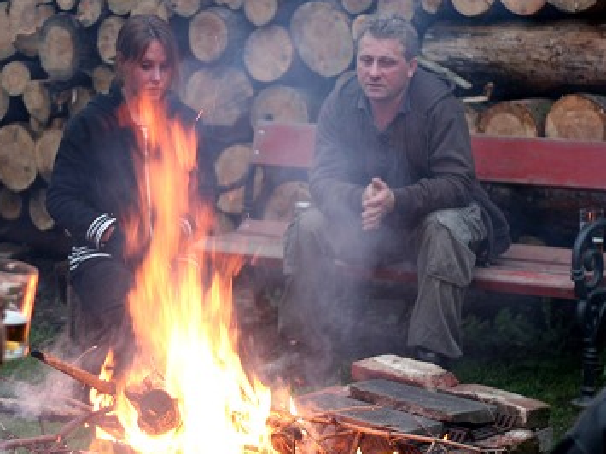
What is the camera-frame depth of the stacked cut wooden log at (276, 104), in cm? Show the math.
Edges: (250, 107), (310, 107)
Physical span across the line of sight ≈ 38.8 cm
Span in the image = 310 − 250 = 60 px
Focal length ≈ 1300 px
Distance = focal length × physical span ÷ span in the image = 1300 × 38.8 ÷ 60 = 840.7 cm
